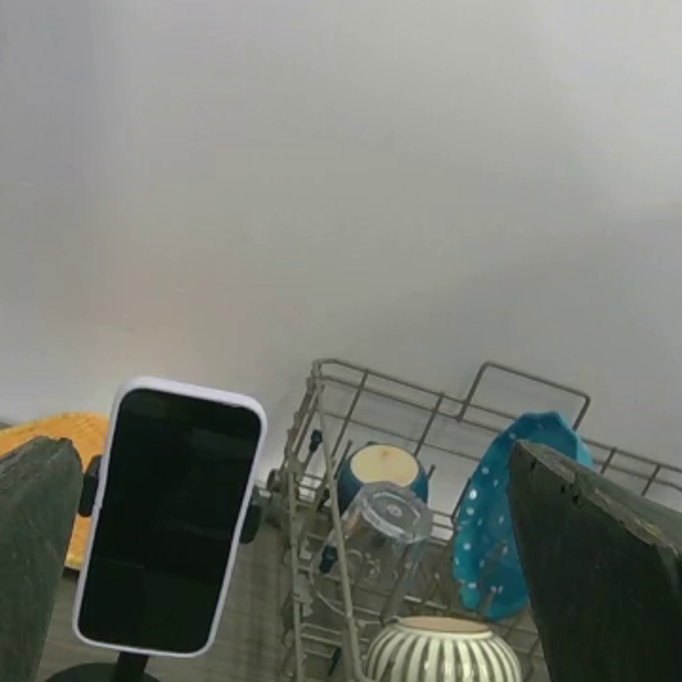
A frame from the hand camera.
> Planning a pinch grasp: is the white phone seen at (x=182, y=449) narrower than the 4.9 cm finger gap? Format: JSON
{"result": false}
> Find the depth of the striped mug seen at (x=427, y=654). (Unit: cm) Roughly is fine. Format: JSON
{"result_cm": 45}
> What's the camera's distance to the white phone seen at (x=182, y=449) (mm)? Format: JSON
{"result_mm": 357}
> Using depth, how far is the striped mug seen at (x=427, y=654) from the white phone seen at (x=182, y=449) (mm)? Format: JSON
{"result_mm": 207}
